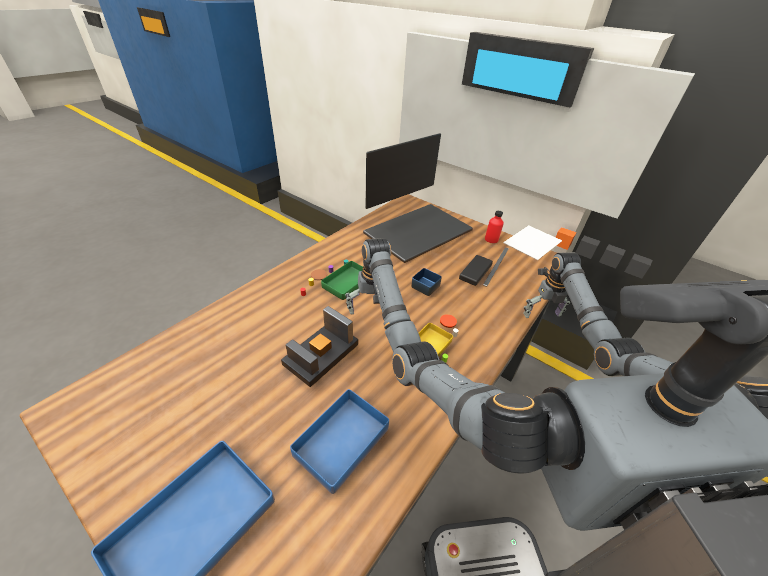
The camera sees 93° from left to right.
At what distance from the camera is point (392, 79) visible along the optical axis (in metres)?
2.168

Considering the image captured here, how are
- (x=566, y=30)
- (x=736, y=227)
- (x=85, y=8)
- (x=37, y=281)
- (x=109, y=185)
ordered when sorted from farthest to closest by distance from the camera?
1. (x=85, y=8)
2. (x=109, y=185)
3. (x=736, y=227)
4. (x=37, y=281)
5. (x=566, y=30)

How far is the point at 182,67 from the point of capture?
3.394 meters

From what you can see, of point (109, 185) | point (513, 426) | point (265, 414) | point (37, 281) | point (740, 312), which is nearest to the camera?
point (740, 312)

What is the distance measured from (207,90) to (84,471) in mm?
3441

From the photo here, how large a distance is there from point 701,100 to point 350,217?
7.278ft

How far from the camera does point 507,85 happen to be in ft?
5.629

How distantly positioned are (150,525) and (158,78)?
4.392 meters

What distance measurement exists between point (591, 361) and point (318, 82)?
8.416 feet

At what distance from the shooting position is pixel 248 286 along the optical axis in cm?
141.4

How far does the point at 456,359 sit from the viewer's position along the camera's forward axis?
1193 millimetres

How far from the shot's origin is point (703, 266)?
10.469ft

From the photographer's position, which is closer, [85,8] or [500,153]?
[500,153]

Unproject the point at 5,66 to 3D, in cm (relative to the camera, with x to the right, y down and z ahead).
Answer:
(-501.2, -293.3, 481.9)

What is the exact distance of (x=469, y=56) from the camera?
5.808 feet

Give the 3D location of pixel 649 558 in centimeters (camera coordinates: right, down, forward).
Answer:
(35.5, 36.2, 48.7)

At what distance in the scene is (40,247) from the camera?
2.948 m

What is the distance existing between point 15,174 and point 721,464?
18.772 ft

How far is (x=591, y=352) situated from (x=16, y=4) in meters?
7.994

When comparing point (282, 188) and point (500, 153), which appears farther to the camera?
point (282, 188)

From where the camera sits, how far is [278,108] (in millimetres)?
2914

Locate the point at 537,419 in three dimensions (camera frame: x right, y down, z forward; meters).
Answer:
(0.226, 0.194, 0.537)

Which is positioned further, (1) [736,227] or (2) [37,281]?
(1) [736,227]
